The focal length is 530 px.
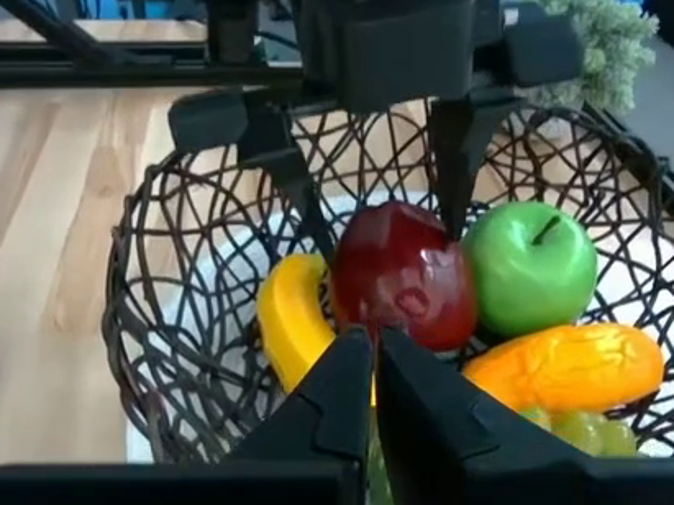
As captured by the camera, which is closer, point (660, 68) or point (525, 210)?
point (525, 210)

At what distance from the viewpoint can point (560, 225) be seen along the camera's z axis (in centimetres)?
30.4

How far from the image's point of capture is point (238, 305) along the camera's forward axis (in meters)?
0.341

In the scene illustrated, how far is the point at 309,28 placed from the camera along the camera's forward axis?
0.209 metres

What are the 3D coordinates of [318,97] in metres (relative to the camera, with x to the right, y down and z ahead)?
(-0.008, -0.067, 0.234)

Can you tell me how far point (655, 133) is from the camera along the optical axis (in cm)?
225.3

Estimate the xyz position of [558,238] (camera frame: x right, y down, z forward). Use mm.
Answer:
(122, -8, 297)

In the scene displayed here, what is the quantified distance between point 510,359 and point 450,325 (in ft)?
0.111

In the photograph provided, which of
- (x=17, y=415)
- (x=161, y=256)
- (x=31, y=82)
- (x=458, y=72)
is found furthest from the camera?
(x=31, y=82)

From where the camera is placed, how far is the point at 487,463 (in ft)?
0.188

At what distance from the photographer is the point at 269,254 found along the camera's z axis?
35.3cm

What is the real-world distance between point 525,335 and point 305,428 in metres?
0.238

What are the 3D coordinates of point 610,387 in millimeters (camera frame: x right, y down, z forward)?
(128, 63, 248)

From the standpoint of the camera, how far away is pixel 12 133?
1.595 ft

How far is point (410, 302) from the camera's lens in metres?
0.257

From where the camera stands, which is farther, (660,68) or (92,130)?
(660,68)

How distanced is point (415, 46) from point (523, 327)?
167 mm

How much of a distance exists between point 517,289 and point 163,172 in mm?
185

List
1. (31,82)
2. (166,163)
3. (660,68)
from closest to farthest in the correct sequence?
(166,163) < (31,82) < (660,68)

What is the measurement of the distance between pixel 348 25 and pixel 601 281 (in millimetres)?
292

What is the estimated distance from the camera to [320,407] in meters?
0.071

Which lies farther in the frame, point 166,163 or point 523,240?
point 523,240

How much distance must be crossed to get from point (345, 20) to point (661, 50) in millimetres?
3435
